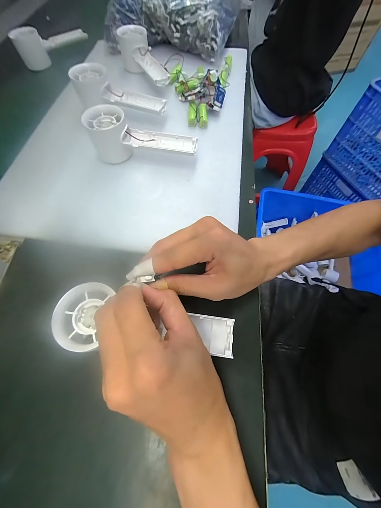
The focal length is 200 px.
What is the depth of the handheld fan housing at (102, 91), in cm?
34.6
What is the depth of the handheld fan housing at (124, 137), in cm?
29.9
